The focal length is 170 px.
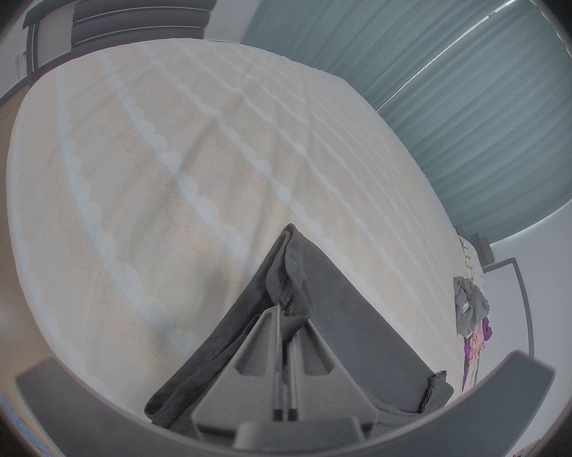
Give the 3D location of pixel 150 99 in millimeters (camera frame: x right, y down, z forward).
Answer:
(-156, -148, 128)

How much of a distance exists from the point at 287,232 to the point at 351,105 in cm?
67.0

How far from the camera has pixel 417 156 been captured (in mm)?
1133

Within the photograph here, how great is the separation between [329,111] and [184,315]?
0.478 m

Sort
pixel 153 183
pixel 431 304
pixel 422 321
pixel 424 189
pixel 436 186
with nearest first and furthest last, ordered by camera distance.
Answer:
pixel 153 183
pixel 422 321
pixel 431 304
pixel 424 189
pixel 436 186

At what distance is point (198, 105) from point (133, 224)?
16.1cm

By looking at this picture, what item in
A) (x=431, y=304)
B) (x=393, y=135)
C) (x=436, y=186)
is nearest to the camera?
(x=431, y=304)

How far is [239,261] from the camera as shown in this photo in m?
0.127

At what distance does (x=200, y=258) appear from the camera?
0.112m

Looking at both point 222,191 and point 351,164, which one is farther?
point 351,164

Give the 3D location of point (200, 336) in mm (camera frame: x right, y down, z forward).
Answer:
(-56, 72, 93)

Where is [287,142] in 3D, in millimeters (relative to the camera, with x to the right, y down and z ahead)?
(2, -116, 212)

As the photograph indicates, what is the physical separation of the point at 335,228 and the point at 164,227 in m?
0.173

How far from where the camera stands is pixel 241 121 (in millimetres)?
185

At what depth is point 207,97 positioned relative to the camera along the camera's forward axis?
0.174 metres

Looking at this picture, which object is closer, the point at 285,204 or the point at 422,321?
the point at 285,204

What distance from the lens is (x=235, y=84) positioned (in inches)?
8.53

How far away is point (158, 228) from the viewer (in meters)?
0.102

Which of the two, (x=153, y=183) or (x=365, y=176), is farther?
(x=365, y=176)

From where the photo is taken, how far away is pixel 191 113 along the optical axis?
0.151 meters

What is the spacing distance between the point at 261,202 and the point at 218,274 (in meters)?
0.077

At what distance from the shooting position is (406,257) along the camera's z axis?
27.6 centimetres

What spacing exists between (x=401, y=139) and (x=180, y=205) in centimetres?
163.0
